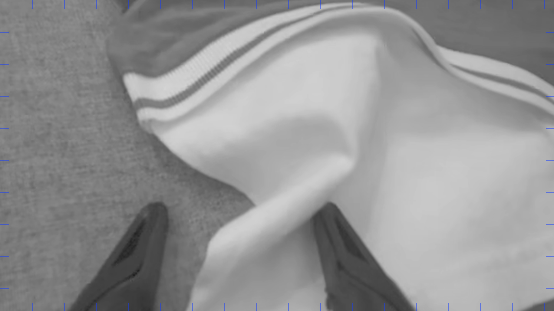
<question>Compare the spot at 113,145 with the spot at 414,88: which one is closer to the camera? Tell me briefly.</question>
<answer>The spot at 113,145 is closest.</answer>
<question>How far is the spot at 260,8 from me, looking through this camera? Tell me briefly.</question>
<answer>Estimated at 5 inches.</answer>
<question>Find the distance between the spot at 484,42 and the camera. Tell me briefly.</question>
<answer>Maybe 6 inches.</answer>
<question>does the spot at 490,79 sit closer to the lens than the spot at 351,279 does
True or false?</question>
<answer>False.</answer>
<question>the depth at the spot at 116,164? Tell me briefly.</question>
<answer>4 inches or so.</answer>
